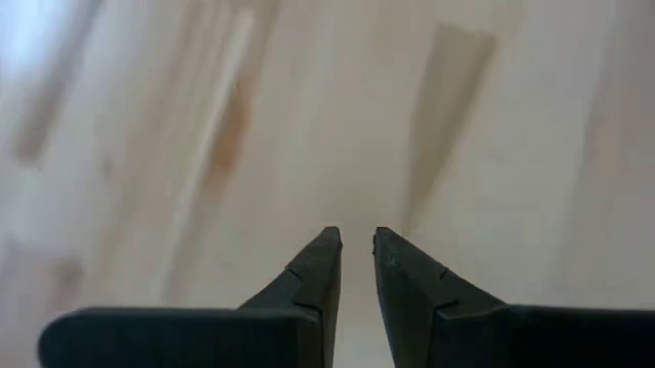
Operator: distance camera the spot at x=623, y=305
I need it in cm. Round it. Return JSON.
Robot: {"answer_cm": 16}
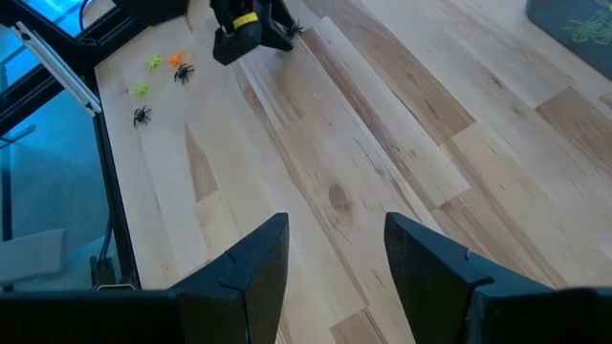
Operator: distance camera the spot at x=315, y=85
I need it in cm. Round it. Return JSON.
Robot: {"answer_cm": 37}
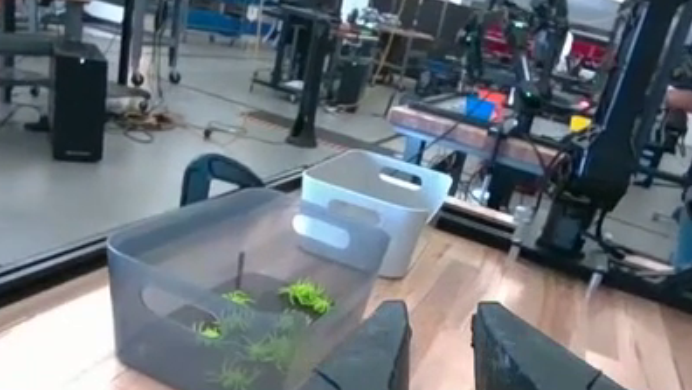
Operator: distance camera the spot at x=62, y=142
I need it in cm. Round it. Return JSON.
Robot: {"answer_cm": 337}
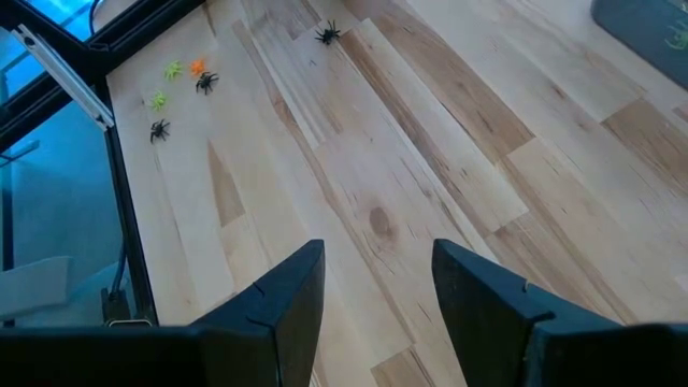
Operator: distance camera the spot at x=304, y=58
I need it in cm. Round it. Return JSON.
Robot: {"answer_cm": 42}
